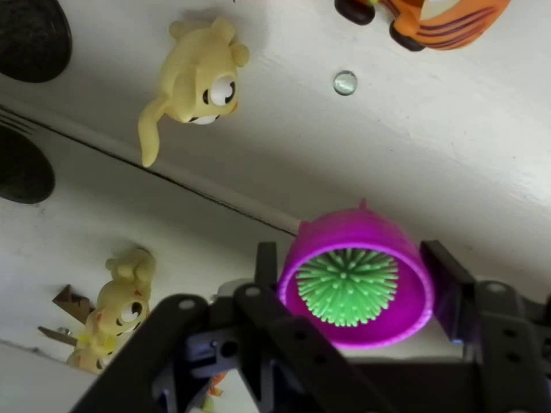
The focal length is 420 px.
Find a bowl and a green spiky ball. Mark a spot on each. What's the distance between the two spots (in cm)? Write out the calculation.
Bowl: pixel (354, 229), depth ~ 15.3 cm
Green spiky ball: pixel (346, 287), depth ~ 16.3 cm
Difference across the image ~ 2.3 cm
Depth difference = 16.3 - 15.3 = 1.0 cm
Total distance = sqrt(difference across the image**2 + depth difference**2) = sqrt(2.3**2 + 1.0**2) = 2.5 cm
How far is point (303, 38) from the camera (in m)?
0.322
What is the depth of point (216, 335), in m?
0.114
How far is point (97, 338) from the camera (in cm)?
42.9
